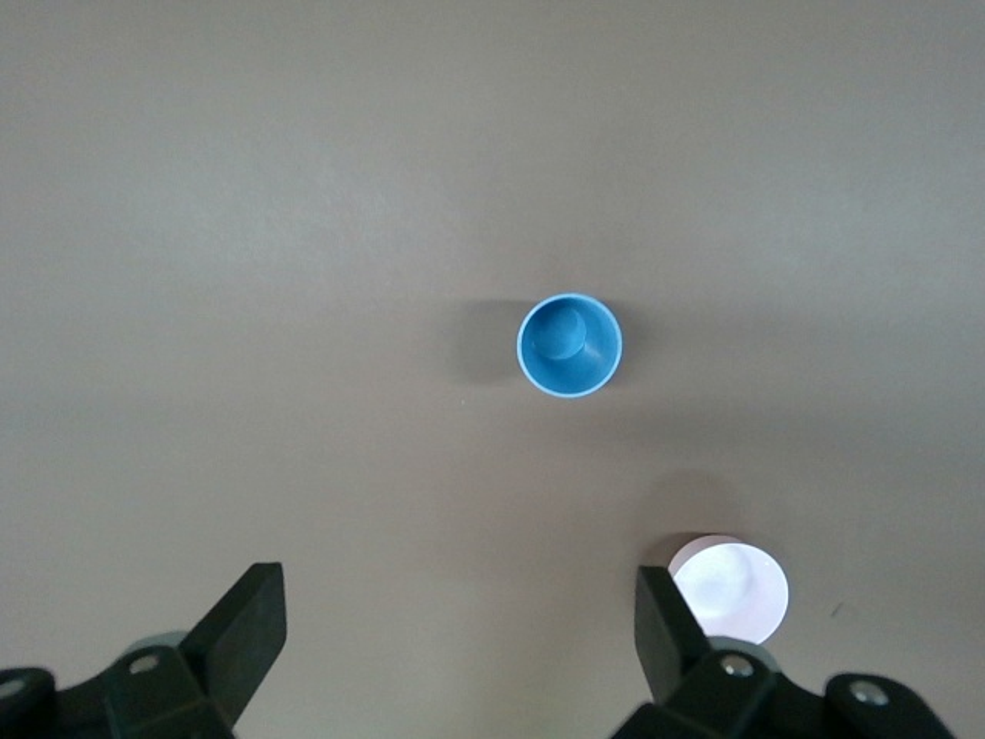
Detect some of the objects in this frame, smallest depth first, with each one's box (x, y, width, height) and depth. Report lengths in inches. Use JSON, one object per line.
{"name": "blue cup", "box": [517, 294, 105, 105], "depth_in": 22.5}
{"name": "white cup", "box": [668, 536, 122, 108], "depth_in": 24.0}

